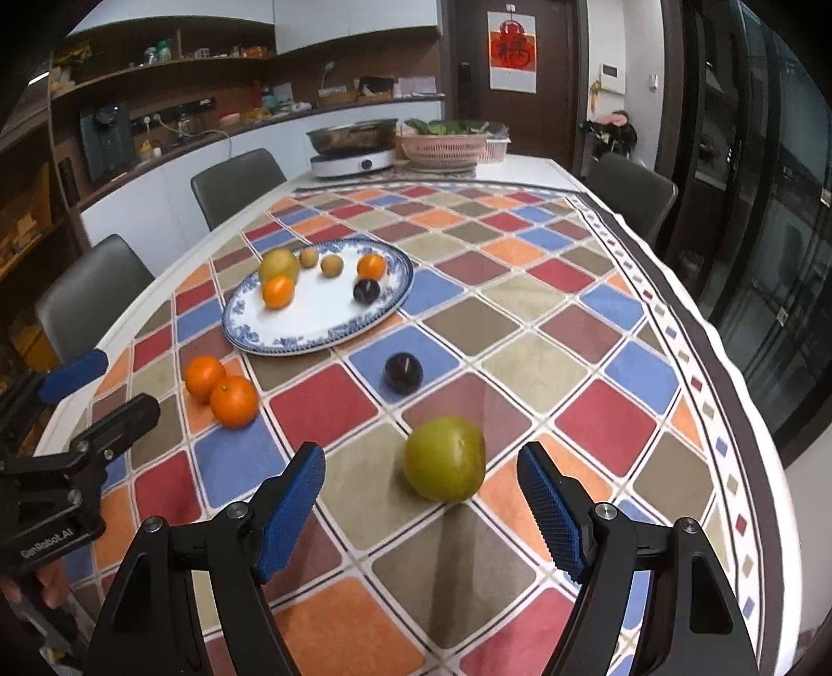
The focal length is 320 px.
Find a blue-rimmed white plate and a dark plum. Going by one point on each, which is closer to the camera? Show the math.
Blue-rimmed white plate: at (311, 322), depth ≈ 29.9 cm
Dark plum: at (403, 372), depth ≈ 22.4 cm
Depths: 22.4 < 29.9
Closer: dark plum
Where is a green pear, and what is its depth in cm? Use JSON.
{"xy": [445, 457], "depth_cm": 15.3}
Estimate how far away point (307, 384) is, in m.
0.246
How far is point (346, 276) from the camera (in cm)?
35.6
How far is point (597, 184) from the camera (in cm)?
66.8
